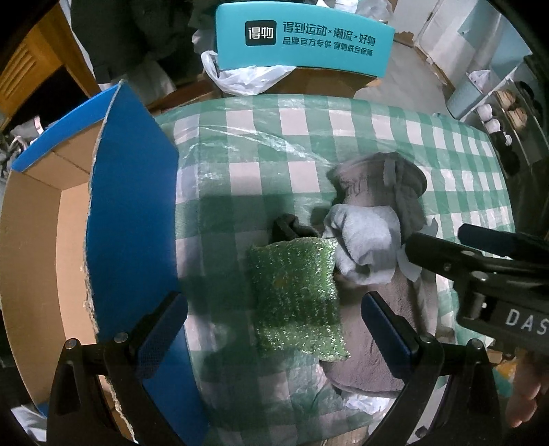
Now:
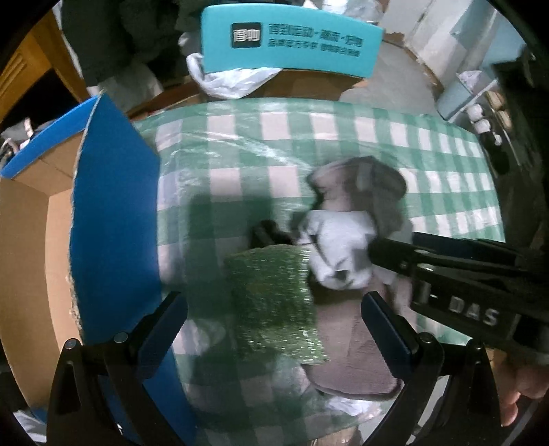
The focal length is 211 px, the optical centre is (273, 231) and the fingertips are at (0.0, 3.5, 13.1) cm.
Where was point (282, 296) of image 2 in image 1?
[308, 290]
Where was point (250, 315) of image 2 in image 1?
[273, 310]
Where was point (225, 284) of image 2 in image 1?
[245, 279]
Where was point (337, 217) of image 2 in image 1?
[361, 211]
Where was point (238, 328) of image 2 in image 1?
[258, 323]
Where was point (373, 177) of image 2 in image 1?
[396, 173]
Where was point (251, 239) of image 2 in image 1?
[272, 233]
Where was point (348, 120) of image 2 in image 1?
[365, 118]
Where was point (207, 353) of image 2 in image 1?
[224, 349]
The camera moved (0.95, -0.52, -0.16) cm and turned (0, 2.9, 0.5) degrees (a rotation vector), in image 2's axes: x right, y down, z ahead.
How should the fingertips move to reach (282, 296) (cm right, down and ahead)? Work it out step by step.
In image 1: (308, 290)
Lens distortion: small
With the camera's turn undone = (308, 290) rotated by (0, -2.9, -0.5) degrees = (298, 289)
Shift in x = 298 - 282 = 16 px
Pixels from centre = 298 - 273 = 25 px
Depth = (focal length * move right - pixels from centre * move ahead) / shift = (211 * 0.95 - 25 * (-0.16)) / 16 = (200.45 - (-4)) / 16 = 204.45 / 16 = 12.8 cm
Right of the camera ~ 0.6 cm
Down from the camera ~ 4.1 cm
Offset = (right, down, depth) - fingertips = (0.6, 4.1, 12.8) - (0.0, 3.5, 13.1) = (0.6, 0.6, -0.3) cm
Between the fingers? yes
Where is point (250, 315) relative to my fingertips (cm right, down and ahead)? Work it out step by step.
In image 1: (273, 310)
Lens distortion: small
With the camera's turn undone = (273, 310) rotated by (0, -2.9, -0.5) degrees = (263, 310)
Shift in x = 263 - 250 = 13 px
Pixels from centre = 263 - 273 = -10 px
Depth = (focal length * move right - pixels from centre * move ahead) / shift = (211 * 0.95 - (-10) * (-0.16)) / 13 = (200.45 - 1.6) / 13 = 198.85 / 13 = 15.3 cm
Right of the camera ~ -1.7 cm
Down from the camera ~ 6.5 cm
Offset = (right, down, depth) - fingertips = (-1.7, 6.5, 15.3) - (0.0, 3.5, 13.1) = (-1.7, 3.0, 2.2) cm
Between the fingers? no
